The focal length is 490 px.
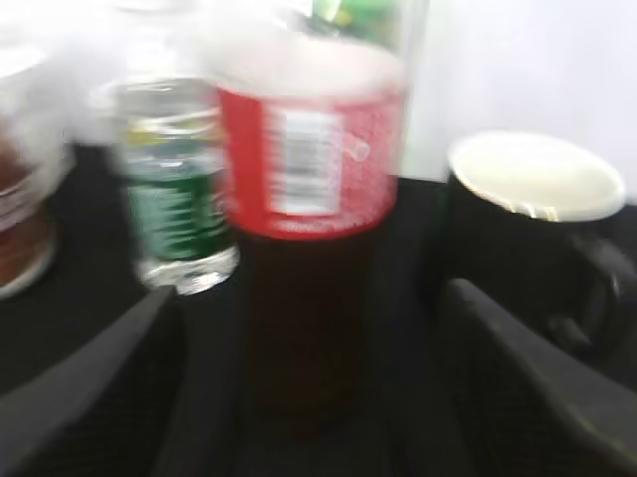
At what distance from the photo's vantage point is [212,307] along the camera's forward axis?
0.341 meters

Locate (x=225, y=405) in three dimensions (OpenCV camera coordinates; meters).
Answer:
(-0.054, 0.105, 0.277)

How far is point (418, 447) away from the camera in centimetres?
25.3

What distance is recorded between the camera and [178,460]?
9.91 inches

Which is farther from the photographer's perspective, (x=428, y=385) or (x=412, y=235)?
(x=412, y=235)

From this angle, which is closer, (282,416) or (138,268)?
(282,416)

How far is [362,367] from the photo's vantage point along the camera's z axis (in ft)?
0.971

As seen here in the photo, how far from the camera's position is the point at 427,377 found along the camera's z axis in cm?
28.9

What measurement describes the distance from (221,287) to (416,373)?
0.496ft

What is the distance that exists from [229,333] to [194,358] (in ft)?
0.089

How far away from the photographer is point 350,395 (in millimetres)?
280

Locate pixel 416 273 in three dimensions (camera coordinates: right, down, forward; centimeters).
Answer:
(7.2, 4.0, 36.6)

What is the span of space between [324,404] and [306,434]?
0.020 meters

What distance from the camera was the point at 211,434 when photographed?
0.861ft

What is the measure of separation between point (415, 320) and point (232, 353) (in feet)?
0.398

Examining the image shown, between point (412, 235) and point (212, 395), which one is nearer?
point (212, 395)

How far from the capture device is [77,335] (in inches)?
12.70

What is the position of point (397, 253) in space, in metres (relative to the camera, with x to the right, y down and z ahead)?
(0.061, 0.027, 0.387)

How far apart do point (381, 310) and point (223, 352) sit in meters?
0.109

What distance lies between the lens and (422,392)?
28.1 cm
